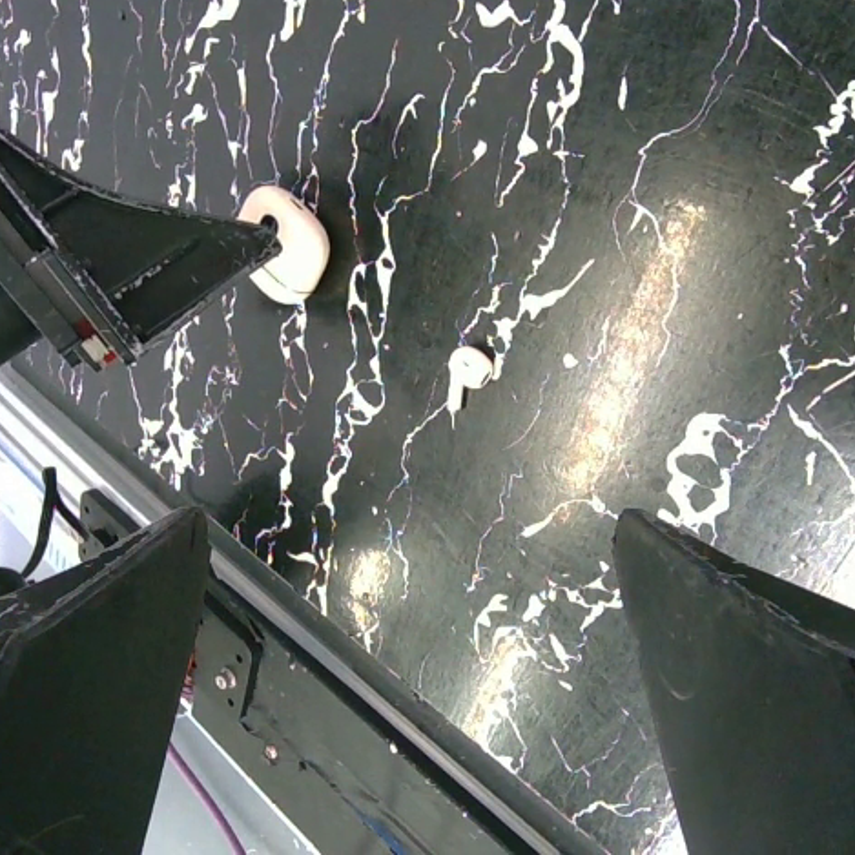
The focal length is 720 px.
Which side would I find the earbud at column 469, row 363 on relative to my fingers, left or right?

right

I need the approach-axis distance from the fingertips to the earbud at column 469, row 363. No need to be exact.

5 inches

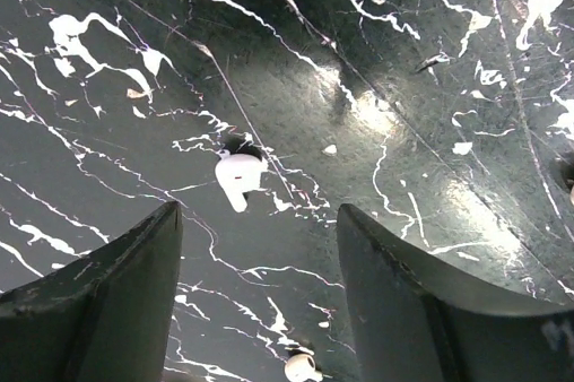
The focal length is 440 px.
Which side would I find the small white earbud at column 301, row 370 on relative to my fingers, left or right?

right

